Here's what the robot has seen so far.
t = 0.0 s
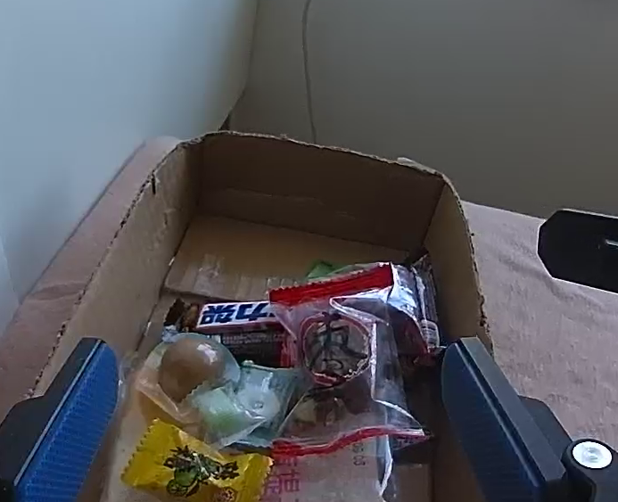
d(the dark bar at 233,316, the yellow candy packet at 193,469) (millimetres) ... 105
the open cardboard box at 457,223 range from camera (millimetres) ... 304
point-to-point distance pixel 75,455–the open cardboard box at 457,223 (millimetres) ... 254
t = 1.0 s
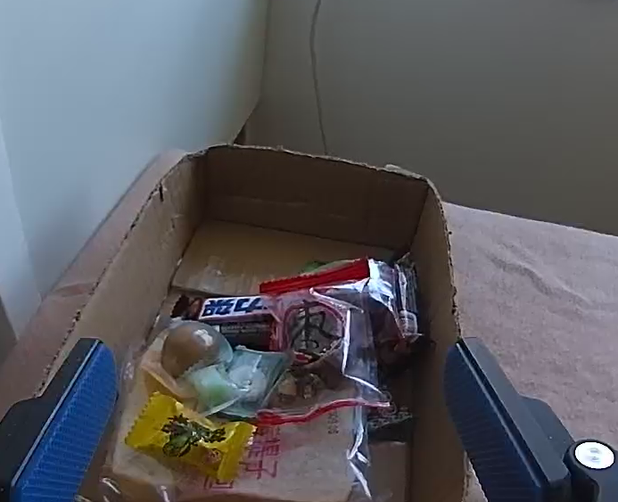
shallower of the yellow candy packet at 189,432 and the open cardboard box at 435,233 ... yellow candy packet
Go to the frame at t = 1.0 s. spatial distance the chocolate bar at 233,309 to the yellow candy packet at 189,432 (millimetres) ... 104
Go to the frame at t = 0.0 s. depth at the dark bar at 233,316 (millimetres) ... 275
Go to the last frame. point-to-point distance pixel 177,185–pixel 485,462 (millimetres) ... 291
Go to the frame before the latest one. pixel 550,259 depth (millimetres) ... 139
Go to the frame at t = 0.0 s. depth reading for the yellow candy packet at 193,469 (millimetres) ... 179
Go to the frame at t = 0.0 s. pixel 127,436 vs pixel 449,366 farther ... pixel 127,436
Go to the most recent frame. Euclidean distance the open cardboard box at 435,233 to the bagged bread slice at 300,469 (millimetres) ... 176
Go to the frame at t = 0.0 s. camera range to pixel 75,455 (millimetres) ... 90
